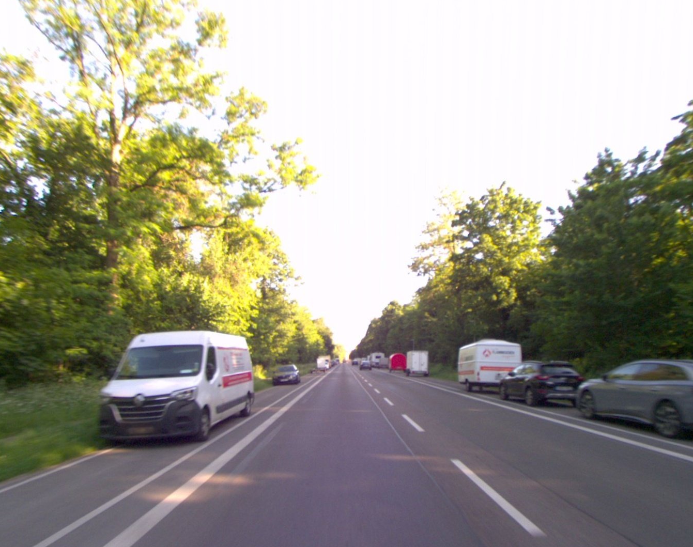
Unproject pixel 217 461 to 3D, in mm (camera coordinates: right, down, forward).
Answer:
(-2241, 3252, 7698)

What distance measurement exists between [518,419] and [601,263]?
12623 mm

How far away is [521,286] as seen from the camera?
1739 inches

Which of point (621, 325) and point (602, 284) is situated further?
point (621, 325)

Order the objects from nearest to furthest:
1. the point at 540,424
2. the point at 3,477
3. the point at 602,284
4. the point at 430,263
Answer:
1. the point at 3,477
2. the point at 540,424
3. the point at 602,284
4. the point at 430,263

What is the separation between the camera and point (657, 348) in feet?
77.5

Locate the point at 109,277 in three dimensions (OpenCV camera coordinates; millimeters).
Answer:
(-9583, 253, 19230)

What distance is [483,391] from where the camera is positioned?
23.8m

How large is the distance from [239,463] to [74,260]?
60.4 ft

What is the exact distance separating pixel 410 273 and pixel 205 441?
163 ft

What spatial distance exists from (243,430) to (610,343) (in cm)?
2118

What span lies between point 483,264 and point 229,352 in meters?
41.9

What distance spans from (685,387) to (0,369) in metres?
18.1

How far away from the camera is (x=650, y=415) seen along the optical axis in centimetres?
928

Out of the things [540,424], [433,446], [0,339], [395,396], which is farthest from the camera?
[395,396]

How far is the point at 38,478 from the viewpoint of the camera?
6.91 meters

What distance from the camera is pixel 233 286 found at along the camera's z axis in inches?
1915

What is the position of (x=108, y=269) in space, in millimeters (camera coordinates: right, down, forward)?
(-11047, -66, 22173)

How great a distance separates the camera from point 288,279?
66487 mm

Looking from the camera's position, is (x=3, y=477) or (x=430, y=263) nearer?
(x=3, y=477)

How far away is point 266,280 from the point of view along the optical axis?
66.2 m

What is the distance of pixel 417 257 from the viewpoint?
5442 cm

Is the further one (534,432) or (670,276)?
(670,276)
